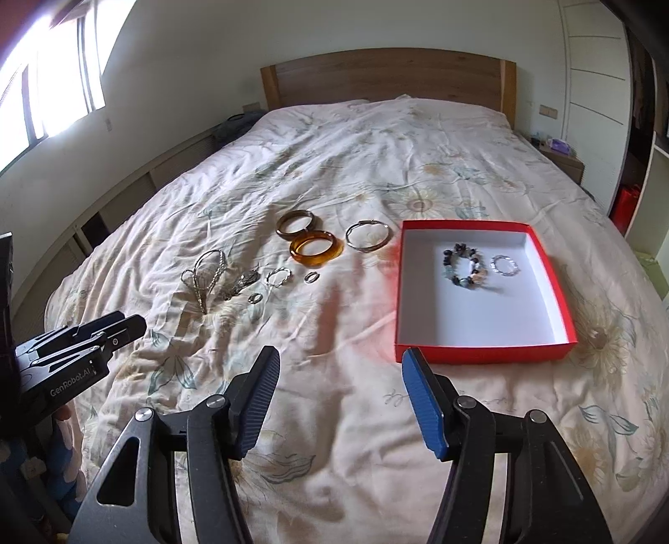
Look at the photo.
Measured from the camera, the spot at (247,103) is 66 in away.
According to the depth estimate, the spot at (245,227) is 17 in from the camera.
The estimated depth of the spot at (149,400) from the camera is 8 in.
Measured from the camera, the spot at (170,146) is 51 in away.
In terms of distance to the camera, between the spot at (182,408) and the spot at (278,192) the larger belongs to the spot at (278,192).
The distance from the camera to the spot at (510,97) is 45 in.
